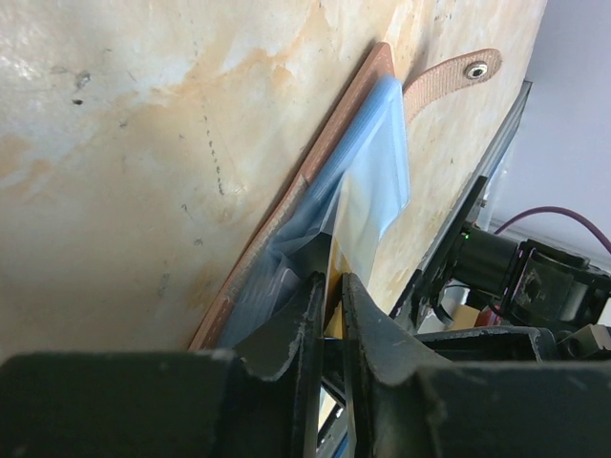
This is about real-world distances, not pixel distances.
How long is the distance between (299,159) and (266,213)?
0.020 metres

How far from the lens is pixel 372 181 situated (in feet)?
0.516

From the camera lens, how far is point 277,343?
0.087 m

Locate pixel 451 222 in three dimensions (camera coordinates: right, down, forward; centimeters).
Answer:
(15.2, -0.6, 42.2)

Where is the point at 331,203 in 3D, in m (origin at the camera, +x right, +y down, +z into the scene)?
(0.009, -0.008, 0.135)

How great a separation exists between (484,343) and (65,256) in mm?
148

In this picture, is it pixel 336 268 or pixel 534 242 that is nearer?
pixel 336 268

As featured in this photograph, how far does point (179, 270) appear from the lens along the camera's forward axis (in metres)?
0.103

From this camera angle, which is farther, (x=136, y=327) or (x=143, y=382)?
(x=136, y=327)

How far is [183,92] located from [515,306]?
1.300ft

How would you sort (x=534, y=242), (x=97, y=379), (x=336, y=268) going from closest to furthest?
(x=97, y=379) < (x=336, y=268) < (x=534, y=242)

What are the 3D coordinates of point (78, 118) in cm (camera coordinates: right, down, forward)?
(-3.7, -1.8, 6.9)

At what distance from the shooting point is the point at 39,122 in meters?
0.064

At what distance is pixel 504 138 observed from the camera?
546 mm

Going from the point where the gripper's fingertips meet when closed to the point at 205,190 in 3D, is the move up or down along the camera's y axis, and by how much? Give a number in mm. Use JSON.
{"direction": "up", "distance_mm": 29}

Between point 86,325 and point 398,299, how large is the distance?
12.11 inches

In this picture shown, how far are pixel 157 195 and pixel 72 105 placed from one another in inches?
0.99

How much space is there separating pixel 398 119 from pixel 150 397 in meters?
0.136

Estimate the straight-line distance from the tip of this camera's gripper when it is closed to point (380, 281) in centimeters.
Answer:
12.9

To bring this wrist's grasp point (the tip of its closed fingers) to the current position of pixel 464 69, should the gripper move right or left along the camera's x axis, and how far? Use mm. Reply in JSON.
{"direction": "right", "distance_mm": 63}

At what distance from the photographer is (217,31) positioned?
0.086 metres

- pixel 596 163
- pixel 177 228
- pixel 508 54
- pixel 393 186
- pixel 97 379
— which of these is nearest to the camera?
pixel 97 379

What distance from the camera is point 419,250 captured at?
0.344 m

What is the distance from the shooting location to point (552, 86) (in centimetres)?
57.5

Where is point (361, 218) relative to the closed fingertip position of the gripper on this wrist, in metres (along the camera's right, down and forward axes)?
(0.013, -0.024, 0.010)

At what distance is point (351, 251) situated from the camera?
156 millimetres

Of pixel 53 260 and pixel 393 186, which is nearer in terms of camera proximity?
pixel 53 260
